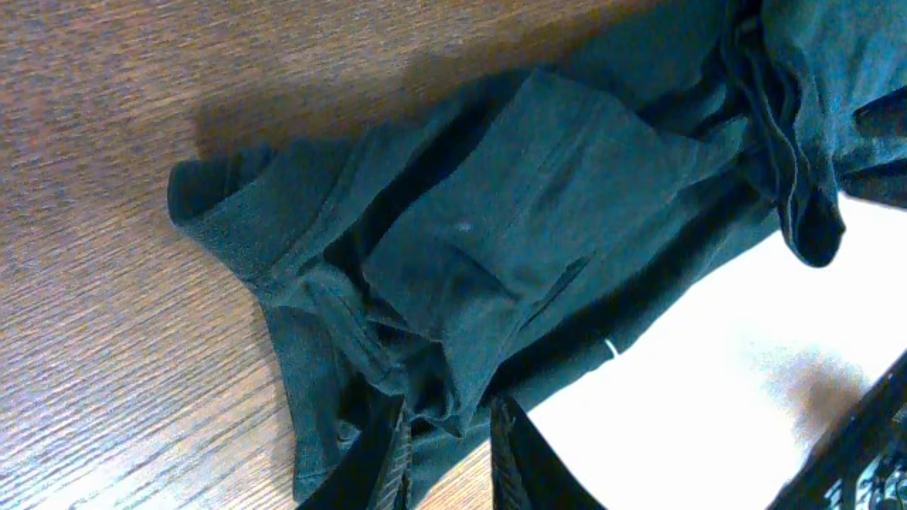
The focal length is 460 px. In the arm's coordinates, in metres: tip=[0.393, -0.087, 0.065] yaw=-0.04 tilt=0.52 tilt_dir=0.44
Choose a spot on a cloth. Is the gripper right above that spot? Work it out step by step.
Cloth: pixel (464, 247)
Going straight down, the gripper lands at: (371, 328)
Error right in the picture: about 0.026 m
Error up in the picture: about 0.025 m
Picture right, in the arm's axes = (cos(yaw), sin(yaw)) = (cos(-0.04), sin(-0.04)) = (0.999, -0.040)
Picture up, in the arm's axes = (-sin(yaw), cos(yaw)) = (0.040, 0.999)
Move = error right * picture right + error up * picture up = 0.026 * (0.999, -0.040) + 0.025 * (0.040, 0.999) = (0.027, 0.024) m
Target = tip + move = (0.393, -0.087) + (0.027, 0.024) = (0.420, -0.063) m
Distance to move = sqrt(0.027^2 + 0.024^2) = 0.036 m
Lined up (within 0.02 m)? 0.036 >= 0.02, so no
